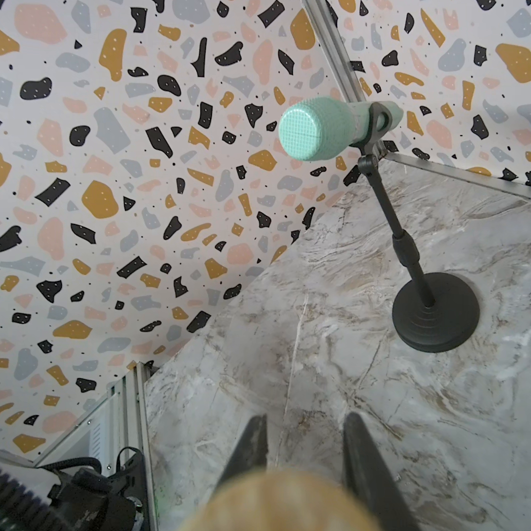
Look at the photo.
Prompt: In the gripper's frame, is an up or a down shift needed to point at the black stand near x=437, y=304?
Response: Move down.

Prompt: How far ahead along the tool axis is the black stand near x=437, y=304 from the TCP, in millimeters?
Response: Approx. 315 millimeters.

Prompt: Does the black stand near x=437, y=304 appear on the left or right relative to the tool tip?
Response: Easy: right.

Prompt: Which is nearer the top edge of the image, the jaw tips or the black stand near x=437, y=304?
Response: The black stand near x=437, y=304 is nearer the top of the image than the jaw tips.

